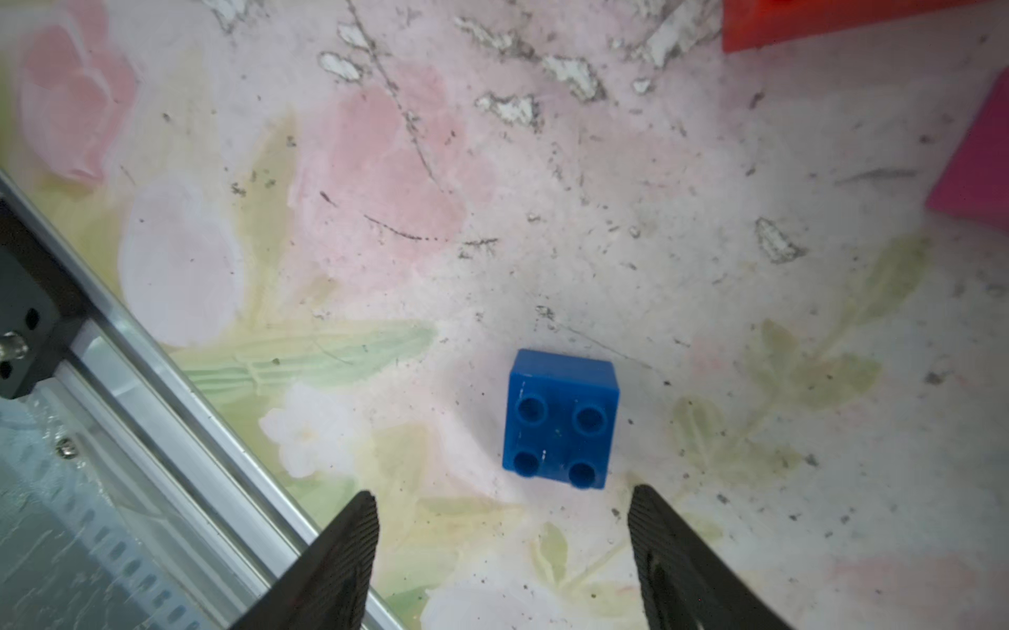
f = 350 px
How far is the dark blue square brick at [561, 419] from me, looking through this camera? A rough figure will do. 10 centimeters.
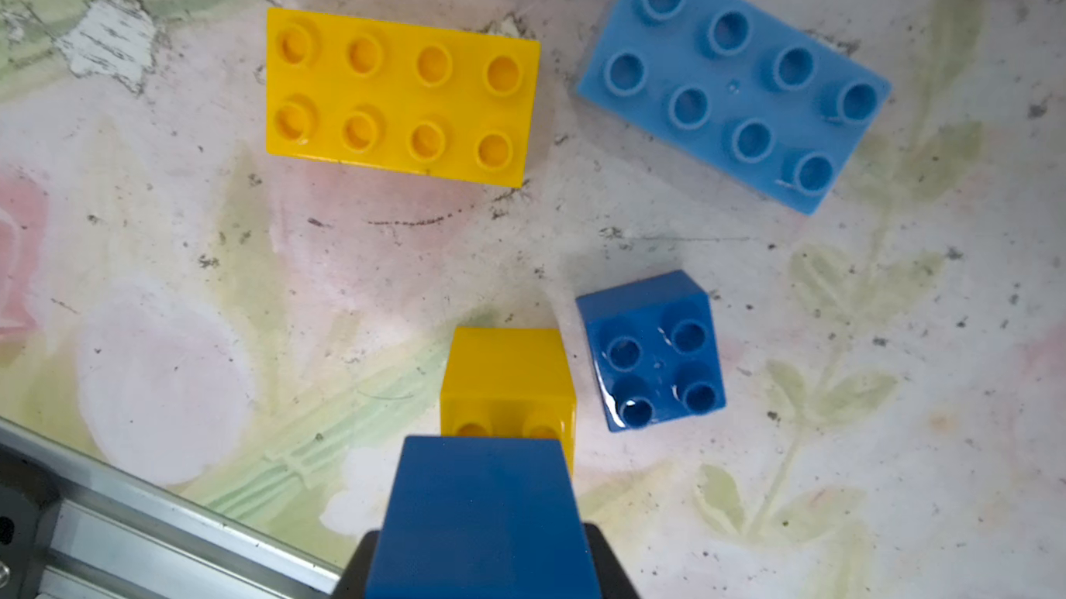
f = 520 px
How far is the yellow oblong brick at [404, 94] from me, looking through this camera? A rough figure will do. 12 centimeters.
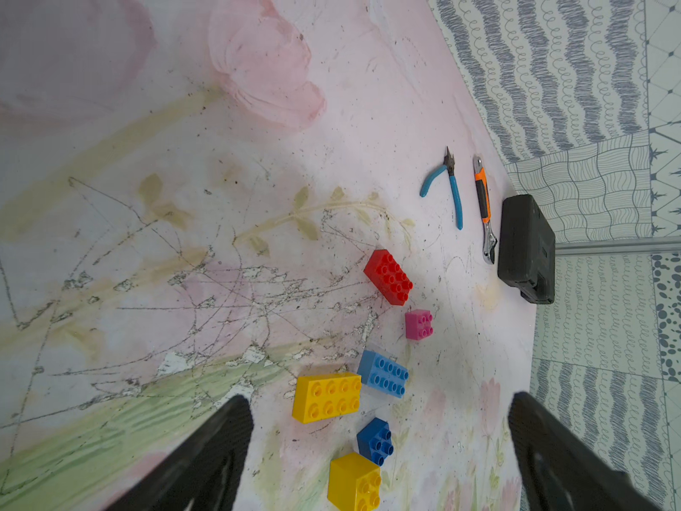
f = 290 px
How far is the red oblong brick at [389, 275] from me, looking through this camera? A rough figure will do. 33 centimeters.
